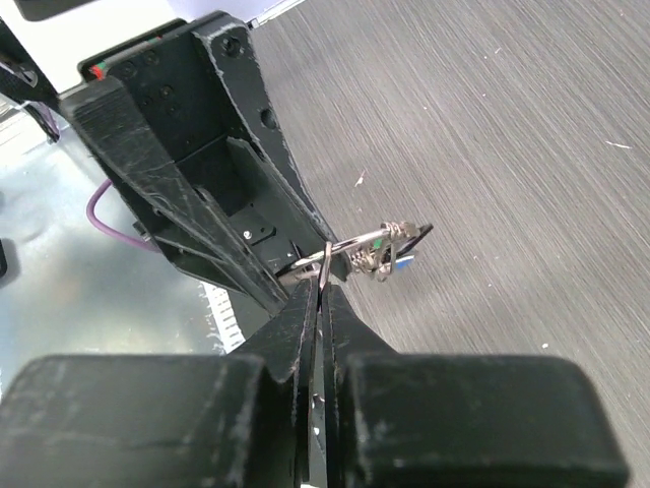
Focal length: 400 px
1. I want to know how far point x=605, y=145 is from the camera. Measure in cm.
44.3 centimeters
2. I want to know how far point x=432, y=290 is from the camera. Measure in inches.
17.6 inches
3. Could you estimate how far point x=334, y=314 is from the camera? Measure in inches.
4.2 inches
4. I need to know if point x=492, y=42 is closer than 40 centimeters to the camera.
no
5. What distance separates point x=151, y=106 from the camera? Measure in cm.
16.3 centimeters
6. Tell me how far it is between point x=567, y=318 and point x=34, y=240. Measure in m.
0.732 meters
